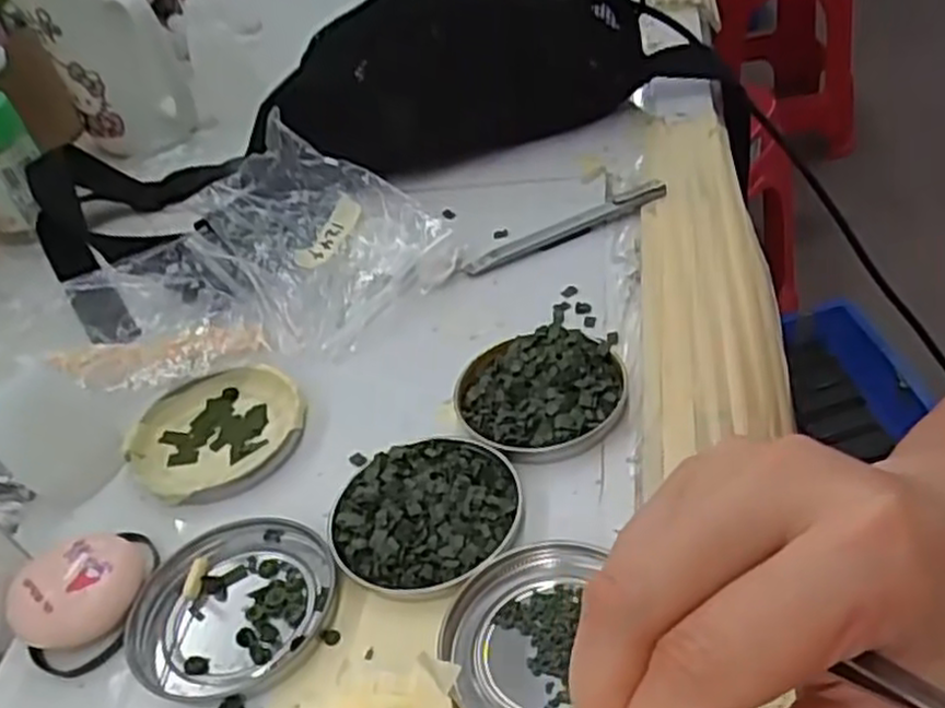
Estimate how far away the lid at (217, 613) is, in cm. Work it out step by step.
Edge pixels: (128, 613), (333, 613)
True size ≈ 8.1 cm
Size in the image = 333 - 128 = 205 px
Focal length ≈ 810 px
Depth = focal length × true size / size in the image = 810 × 8.1 / 205 = 32.0 cm
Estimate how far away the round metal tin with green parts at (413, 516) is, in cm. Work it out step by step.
Edge pixels: (331, 516), (521, 516)
True size ≈ 7.9 cm
Size in the image = 521 - 331 = 190 px
Depth = focal length × true size / size in the image = 810 × 7.9 / 190 = 33.7 cm
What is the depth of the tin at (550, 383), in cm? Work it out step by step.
Edge pixels: (454, 392), (626, 391)
True size ≈ 8.0 cm
Size in the image = √((626 - 454)² + (392 - 391)²) = 172 px
Depth = focal length × true size / size in the image = 810 × 8.0 / 172 = 37.7 cm
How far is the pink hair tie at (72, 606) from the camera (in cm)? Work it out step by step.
Edge pixels: (6, 594), (138, 594)
True size ≈ 5.2 cm
Size in the image = 138 - 6 = 132 px
Depth = focal length × true size / size in the image = 810 × 5.2 / 132 = 31.9 cm
